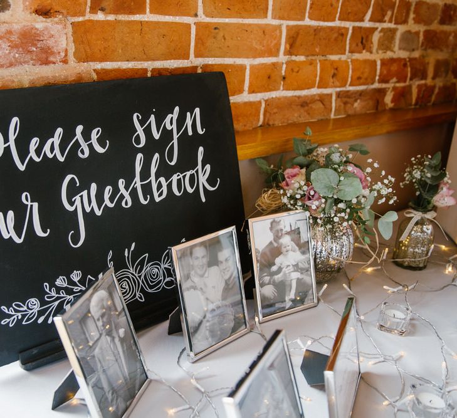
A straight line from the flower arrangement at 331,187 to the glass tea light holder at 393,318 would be 9.3 inches long.
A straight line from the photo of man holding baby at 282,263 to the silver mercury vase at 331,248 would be 4.5 inches long.
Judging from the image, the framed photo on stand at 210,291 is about 7.1 inches long.
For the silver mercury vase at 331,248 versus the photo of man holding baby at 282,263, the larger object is the photo of man holding baby.
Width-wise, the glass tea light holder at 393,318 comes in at 1.9 inches.
